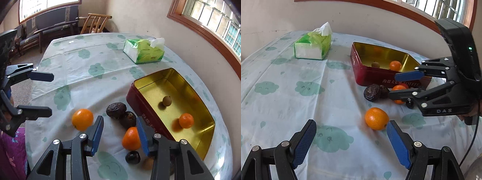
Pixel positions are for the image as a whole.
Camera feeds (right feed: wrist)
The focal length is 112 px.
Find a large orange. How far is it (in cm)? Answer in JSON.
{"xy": [376, 118], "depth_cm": 16.5}
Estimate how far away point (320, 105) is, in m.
0.20
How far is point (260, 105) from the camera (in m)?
0.16
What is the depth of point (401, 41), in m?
0.70
